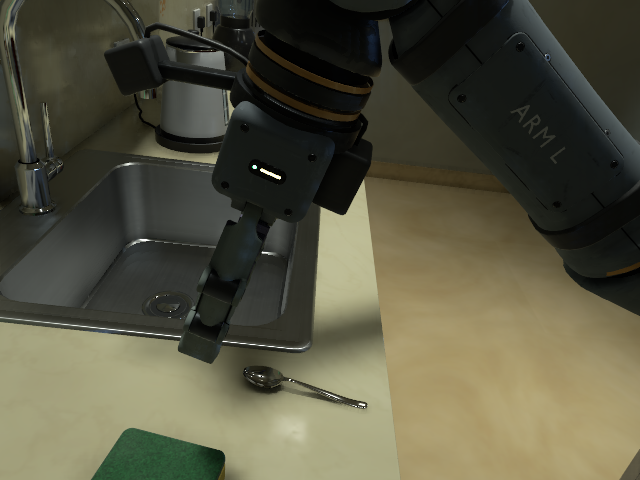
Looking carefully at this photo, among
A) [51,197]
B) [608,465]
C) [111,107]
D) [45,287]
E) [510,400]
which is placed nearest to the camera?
[45,287]

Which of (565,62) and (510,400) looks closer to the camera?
(565,62)

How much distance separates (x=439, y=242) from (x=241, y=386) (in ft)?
7.781

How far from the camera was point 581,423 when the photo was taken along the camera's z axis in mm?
1754

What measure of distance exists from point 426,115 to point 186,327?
3.215 m

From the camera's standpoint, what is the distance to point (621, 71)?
122.30 inches

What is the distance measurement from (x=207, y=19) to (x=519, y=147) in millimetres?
2065

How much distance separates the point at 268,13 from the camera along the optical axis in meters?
0.217

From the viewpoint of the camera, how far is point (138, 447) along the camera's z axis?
426 mm

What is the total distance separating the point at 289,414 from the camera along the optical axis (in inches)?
20.24

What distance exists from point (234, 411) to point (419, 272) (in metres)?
2.064

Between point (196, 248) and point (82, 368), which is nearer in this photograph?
point (82, 368)

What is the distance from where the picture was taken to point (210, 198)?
3.425 feet

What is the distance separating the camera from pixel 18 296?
2.257 ft

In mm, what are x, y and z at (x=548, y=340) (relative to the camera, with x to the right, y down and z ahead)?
(979, 431, 2138)

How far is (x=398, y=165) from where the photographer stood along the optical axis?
3.445 metres

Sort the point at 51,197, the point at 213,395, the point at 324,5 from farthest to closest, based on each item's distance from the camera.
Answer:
the point at 51,197 > the point at 213,395 > the point at 324,5

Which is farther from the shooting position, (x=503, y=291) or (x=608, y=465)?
(x=503, y=291)

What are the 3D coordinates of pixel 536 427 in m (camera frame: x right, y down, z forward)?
(0.744, 0.645, 1.715)

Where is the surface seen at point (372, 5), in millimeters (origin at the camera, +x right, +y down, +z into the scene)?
(22, -97, 206)

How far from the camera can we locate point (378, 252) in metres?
2.612

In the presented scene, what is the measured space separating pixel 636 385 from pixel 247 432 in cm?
200.5

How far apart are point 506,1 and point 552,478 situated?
1.705 m
